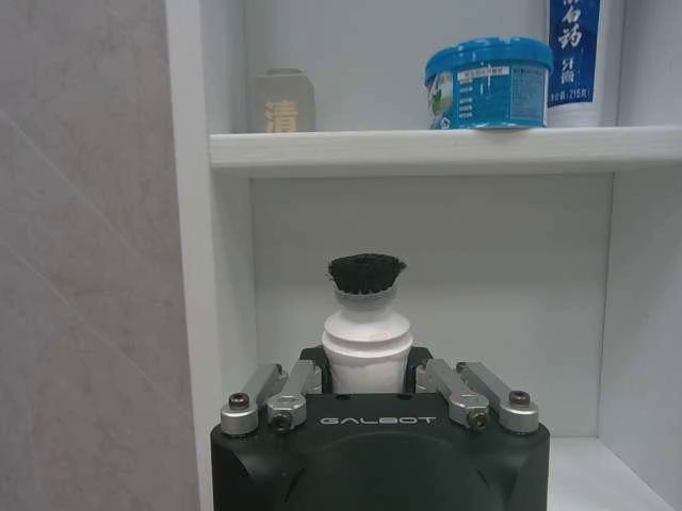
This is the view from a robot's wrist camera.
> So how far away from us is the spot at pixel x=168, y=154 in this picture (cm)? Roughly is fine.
33cm
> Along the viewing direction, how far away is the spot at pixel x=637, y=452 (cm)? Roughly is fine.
27cm
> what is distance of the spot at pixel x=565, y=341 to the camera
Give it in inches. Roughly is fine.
13in
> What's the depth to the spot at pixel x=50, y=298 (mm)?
340mm
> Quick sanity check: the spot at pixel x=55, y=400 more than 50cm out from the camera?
Nope
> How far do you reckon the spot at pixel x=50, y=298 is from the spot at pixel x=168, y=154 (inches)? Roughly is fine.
6in
